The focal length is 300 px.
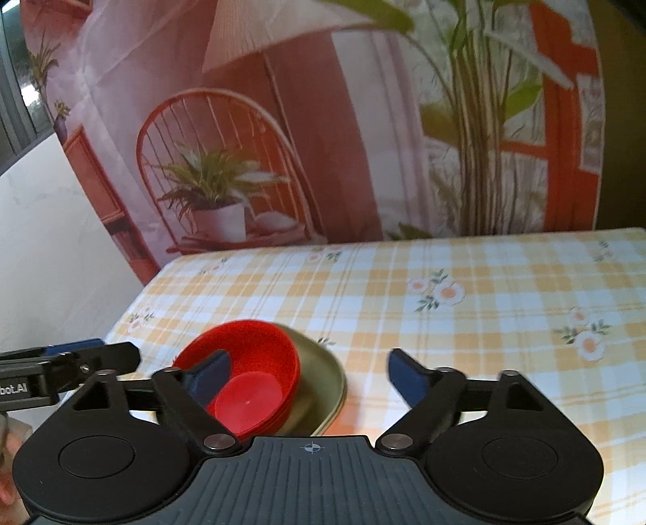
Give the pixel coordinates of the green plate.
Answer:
[323,383]

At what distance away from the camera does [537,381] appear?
0.206m

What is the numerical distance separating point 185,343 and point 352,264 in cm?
26.0

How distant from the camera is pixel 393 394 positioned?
0.255m

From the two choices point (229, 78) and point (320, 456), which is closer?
point (320, 456)

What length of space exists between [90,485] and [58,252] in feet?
3.751

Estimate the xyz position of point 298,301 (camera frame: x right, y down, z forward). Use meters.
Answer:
(-0.018, 0.025, 0.394)

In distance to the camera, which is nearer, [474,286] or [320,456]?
[320,456]

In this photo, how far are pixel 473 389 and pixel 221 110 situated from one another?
21.17 inches

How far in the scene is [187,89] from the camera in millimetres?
433

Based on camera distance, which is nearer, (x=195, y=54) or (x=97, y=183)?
(x=195, y=54)

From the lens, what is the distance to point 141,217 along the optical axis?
0.723 metres

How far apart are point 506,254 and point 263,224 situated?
0.451m

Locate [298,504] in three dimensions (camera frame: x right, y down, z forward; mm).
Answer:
(-2, 37, 41)

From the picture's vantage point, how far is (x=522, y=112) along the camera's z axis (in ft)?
0.960

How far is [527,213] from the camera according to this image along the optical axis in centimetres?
38.0

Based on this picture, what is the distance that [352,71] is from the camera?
13.74 inches

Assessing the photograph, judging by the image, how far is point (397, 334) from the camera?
12.04 inches
